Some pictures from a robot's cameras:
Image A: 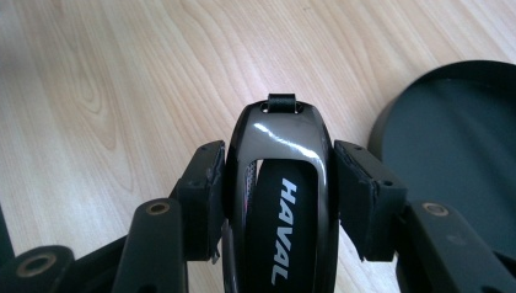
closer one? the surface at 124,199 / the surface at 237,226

The surface at 237,226.

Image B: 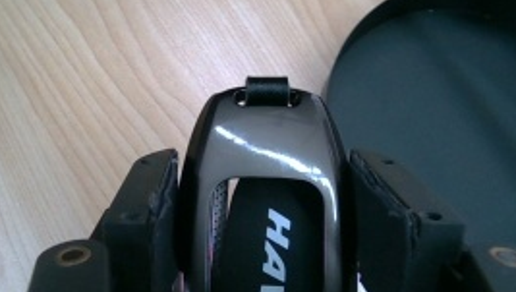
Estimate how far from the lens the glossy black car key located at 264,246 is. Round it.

Approximately 0.08 meters.

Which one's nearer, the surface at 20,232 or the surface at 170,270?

The surface at 170,270.

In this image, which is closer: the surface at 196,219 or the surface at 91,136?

The surface at 196,219.

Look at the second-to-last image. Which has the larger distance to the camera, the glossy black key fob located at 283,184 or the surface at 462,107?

The surface at 462,107.

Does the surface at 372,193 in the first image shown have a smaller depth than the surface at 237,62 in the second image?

Yes.

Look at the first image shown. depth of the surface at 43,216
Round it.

Approximately 0.21 meters.

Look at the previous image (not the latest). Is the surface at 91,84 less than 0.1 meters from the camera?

No.

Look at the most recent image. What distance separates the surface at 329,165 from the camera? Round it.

Approximately 0.09 meters.

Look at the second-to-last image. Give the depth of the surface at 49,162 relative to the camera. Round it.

Approximately 0.22 meters.

